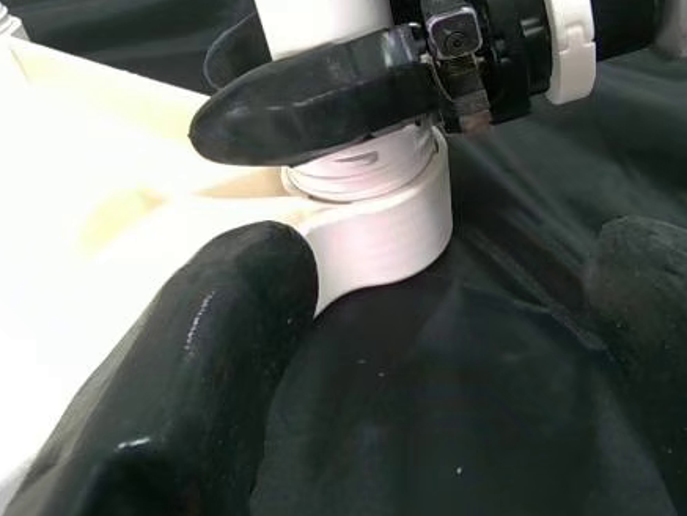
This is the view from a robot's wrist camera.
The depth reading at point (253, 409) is 7.7 cm.
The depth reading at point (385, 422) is 17.7 cm.
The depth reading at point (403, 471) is 16.5 cm.
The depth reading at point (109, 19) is 43.1 cm.
